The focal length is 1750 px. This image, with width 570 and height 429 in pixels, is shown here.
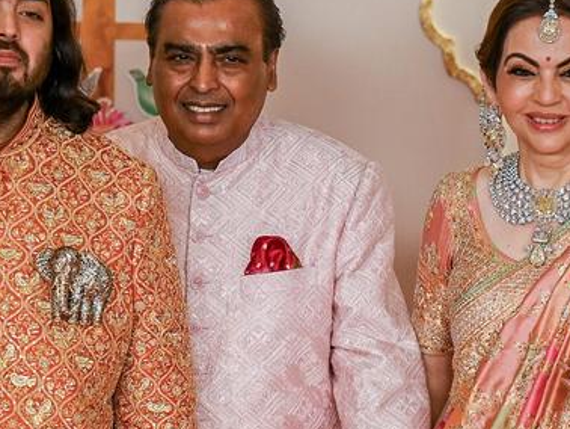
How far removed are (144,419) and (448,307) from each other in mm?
808

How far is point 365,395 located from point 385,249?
312 mm

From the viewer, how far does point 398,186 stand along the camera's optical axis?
15.2 ft

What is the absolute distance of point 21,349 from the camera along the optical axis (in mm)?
2918

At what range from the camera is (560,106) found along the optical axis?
136 inches

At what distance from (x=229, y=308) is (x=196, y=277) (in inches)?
3.8

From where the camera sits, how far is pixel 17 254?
296cm

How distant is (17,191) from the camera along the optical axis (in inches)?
119

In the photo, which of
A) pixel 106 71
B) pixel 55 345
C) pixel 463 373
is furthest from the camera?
pixel 106 71

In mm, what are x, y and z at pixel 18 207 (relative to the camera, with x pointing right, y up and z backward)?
(-459, 12, -3000)

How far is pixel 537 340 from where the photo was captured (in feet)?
11.1

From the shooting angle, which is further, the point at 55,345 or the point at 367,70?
the point at 367,70

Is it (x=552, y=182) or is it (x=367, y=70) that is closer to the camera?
(x=552, y=182)

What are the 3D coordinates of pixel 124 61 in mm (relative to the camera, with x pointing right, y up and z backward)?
(-423, 403, -4608)

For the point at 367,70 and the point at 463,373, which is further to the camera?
the point at 367,70

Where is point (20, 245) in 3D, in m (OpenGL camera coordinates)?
(-0.45, -0.05, -2.97)

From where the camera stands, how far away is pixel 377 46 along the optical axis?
4.60 meters

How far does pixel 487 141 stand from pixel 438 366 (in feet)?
1.56

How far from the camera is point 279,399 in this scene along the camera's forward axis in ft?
11.5

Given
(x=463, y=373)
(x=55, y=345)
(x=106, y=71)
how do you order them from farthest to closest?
(x=106, y=71) > (x=463, y=373) > (x=55, y=345)

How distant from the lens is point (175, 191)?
3.65m

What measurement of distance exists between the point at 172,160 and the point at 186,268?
25cm

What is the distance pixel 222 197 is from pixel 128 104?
1054 mm
